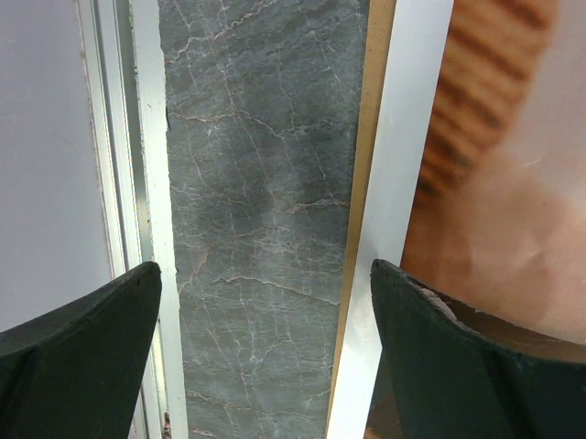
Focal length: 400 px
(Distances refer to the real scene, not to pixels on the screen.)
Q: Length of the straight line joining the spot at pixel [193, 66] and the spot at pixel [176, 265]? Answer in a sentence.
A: It comes to 9.0 cm.
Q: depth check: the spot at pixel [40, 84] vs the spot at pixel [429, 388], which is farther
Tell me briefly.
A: The spot at pixel [40, 84], I'd say.
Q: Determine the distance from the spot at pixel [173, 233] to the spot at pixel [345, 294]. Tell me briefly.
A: Approximately 8.2 cm.
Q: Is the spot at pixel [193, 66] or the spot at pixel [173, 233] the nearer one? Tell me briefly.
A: Going with the spot at pixel [193, 66].
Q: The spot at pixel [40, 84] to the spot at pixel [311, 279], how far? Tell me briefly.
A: About 17.1 cm, straight-line.
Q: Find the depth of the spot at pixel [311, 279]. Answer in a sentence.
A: That's 16.5 cm.
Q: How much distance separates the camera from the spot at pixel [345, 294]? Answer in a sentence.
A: It's 16.2 cm away.
